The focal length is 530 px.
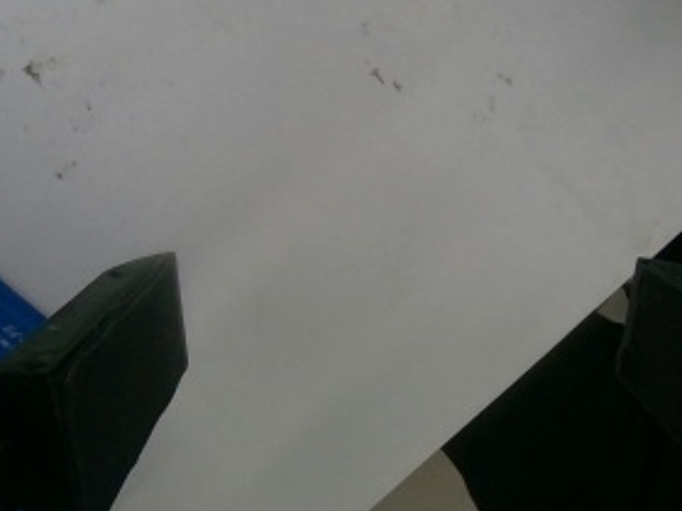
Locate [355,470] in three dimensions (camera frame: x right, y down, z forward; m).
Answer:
(0.008, 0.110, 0.273)

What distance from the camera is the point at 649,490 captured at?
1.215ft

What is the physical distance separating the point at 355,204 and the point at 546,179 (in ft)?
0.31

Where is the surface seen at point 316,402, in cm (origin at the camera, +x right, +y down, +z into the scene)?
(-1.2, 7.2, 26.3)

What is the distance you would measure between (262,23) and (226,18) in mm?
15

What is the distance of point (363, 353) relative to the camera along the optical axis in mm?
261

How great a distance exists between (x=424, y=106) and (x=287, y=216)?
0.263 ft

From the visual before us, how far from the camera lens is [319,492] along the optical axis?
273 mm

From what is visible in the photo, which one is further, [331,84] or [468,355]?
[468,355]

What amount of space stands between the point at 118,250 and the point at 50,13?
101mm

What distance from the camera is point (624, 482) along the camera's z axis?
376 mm

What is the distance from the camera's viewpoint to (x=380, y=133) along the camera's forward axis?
240mm

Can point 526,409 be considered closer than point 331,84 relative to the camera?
No

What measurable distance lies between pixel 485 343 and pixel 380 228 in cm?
8.1

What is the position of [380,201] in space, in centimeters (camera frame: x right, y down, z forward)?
(1.8, -2.5, 24.7)

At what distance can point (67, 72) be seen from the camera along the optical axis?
219mm

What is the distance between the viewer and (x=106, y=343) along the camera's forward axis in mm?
67

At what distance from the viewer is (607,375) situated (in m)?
0.39

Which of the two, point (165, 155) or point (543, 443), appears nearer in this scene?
point (165, 155)

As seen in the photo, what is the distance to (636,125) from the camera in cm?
25.5

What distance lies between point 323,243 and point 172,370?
15.9 cm

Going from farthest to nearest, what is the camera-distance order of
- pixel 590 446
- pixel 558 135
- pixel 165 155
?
pixel 590 446 → pixel 558 135 → pixel 165 155

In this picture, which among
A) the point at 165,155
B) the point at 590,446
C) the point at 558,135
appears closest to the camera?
the point at 165,155
